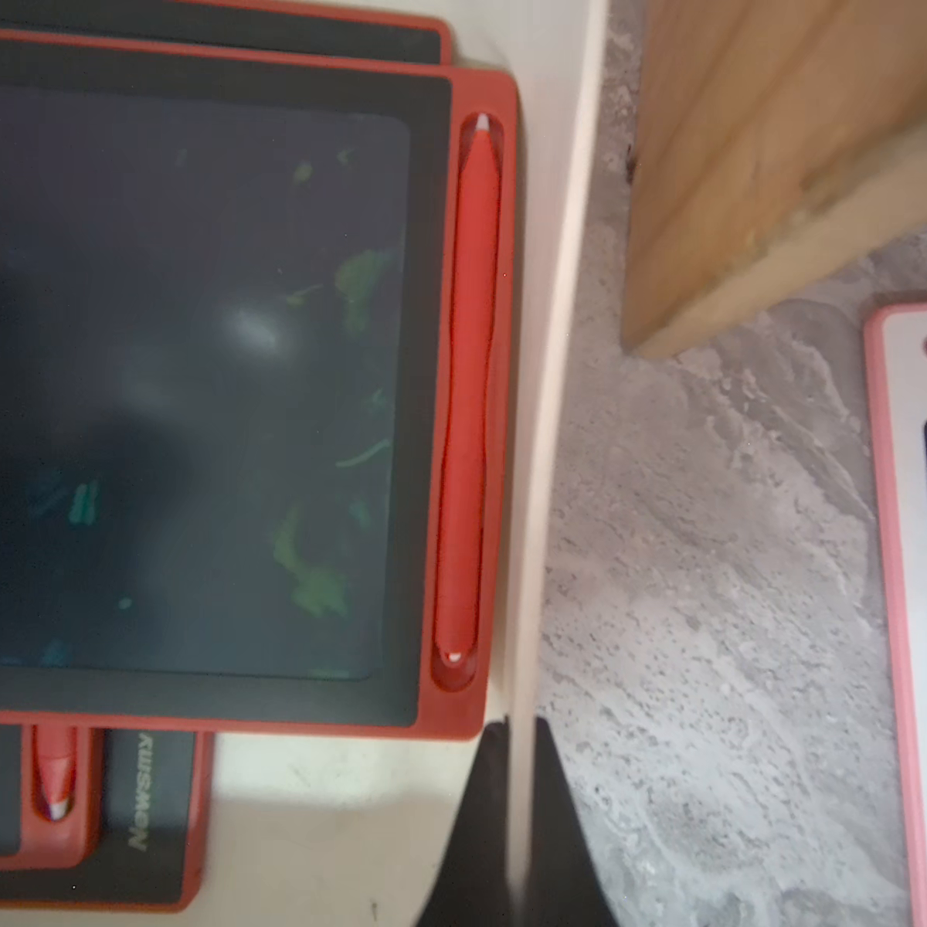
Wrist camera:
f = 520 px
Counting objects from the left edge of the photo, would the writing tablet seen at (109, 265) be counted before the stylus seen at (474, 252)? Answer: Yes
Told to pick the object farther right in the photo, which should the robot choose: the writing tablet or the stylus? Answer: The stylus
